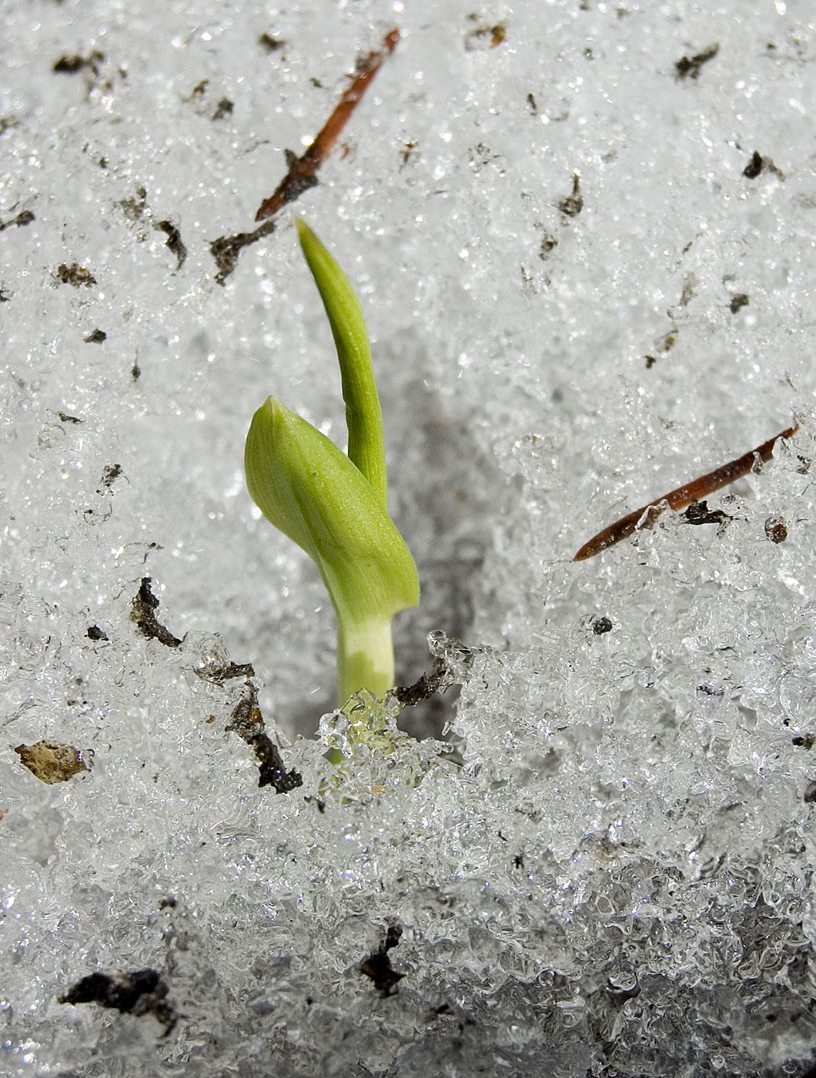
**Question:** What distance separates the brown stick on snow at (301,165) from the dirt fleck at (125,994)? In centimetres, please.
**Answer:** Close to 8.3 centimetres.

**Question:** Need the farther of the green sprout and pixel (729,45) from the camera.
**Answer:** That's pixel (729,45).

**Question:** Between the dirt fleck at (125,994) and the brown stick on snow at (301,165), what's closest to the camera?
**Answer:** The dirt fleck is closer.

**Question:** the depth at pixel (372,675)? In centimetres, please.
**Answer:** I'd say 10.5 centimetres.

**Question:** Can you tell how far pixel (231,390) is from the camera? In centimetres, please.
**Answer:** Depth: 12.2 centimetres.

